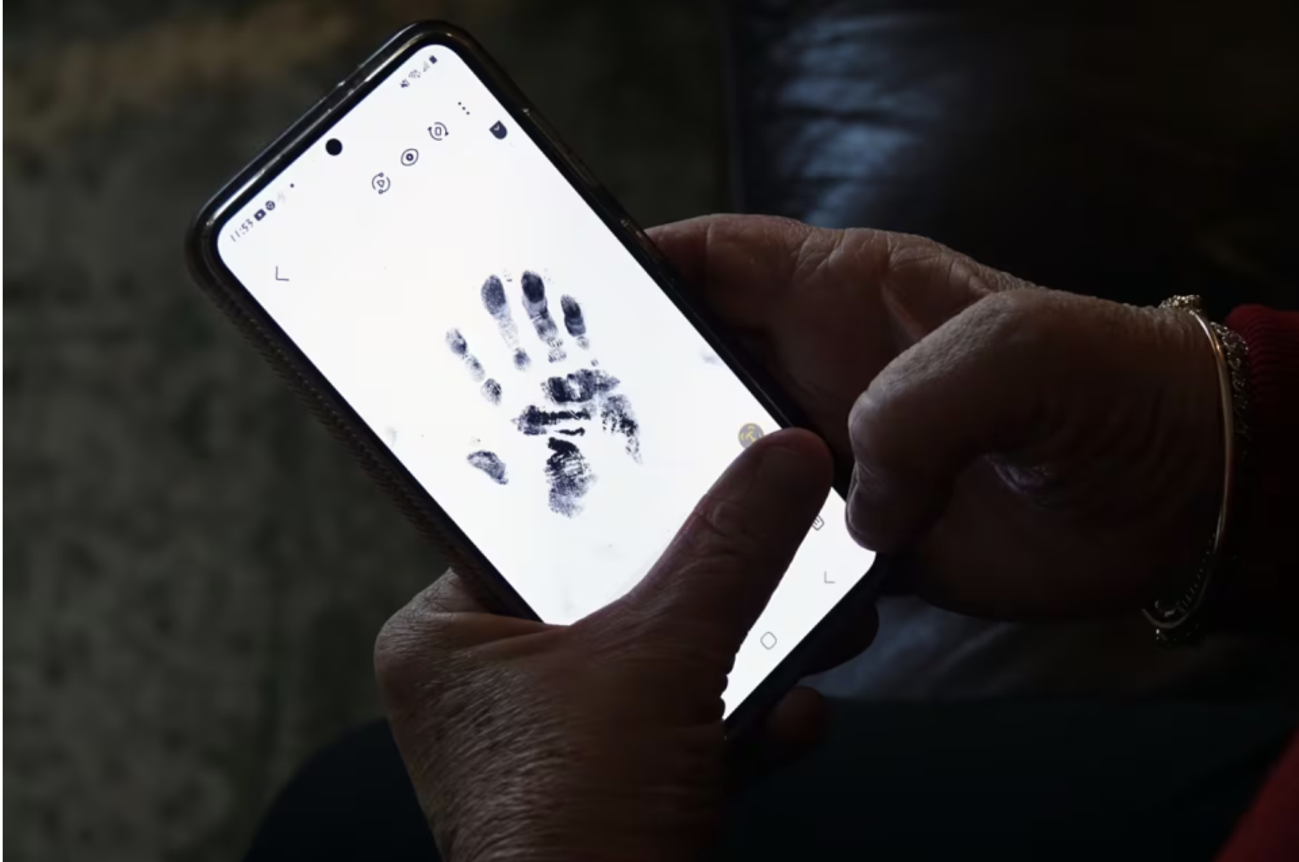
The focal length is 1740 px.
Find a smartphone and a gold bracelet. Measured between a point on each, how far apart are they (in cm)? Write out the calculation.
Smartphone: at (502, 343), depth ≈ 36.1 cm
Gold bracelet: at (1234, 435), depth ≈ 33.6 cm
Difference across the image ≈ 14.4 cm
Depth difference = 36.1 − 33.6 = 2.5 cm
Total distance = √(difference across the image² + depth difference²) = √(14.4² + 2.5²) = 14.6 cm
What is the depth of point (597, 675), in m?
0.316
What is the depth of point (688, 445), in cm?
36.4
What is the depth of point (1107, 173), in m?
0.404
